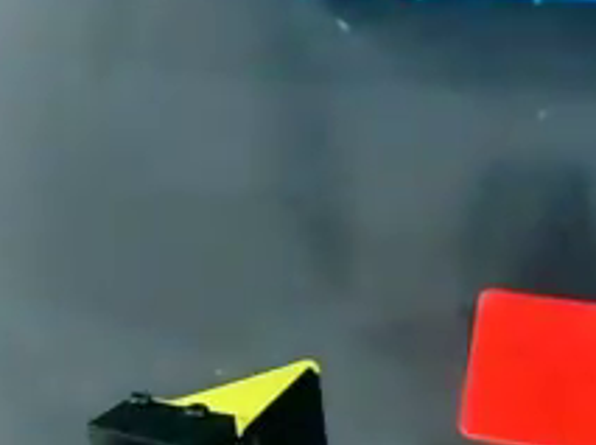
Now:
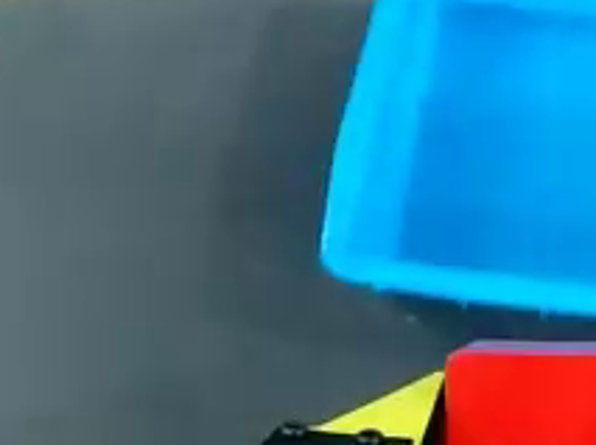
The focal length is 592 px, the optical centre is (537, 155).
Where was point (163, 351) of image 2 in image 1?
[30, 123]
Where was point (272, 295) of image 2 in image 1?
[166, 24]
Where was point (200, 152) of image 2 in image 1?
out of view
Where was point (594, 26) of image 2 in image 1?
out of view
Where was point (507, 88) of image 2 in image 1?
out of view
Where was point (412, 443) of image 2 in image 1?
on the gripper
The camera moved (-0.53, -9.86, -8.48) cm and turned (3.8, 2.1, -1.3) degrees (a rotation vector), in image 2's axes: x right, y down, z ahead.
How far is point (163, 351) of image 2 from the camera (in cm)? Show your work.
Same point in image 1: (30, 123)
Lens distortion: too large to triangulate
Estimated depth ≈ 22.9 cm
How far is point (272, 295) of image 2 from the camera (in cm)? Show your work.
Same point in image 1: (166, 24)
Lens distortion: too large to triangulate
Estimated depth ≈ 24.6 cm
